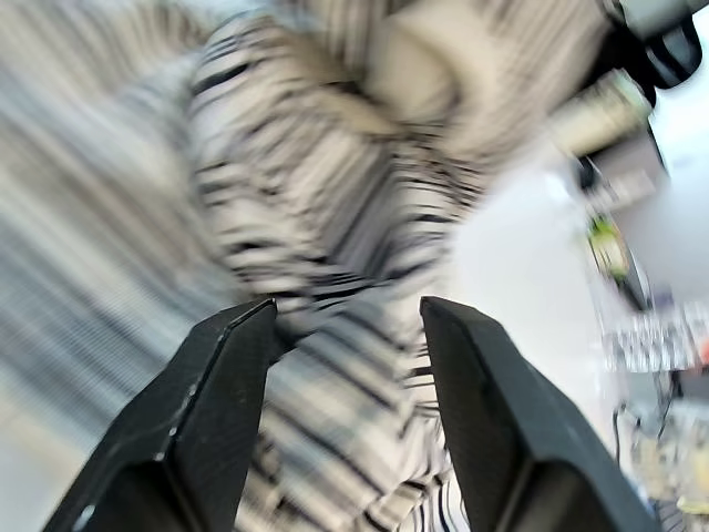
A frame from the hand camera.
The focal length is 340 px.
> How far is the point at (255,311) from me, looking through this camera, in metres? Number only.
0.09
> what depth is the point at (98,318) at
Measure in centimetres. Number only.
10
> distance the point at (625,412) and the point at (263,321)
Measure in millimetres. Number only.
566
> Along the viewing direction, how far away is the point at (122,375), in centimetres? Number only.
9
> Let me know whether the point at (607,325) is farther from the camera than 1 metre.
no
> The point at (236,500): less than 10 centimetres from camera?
yes
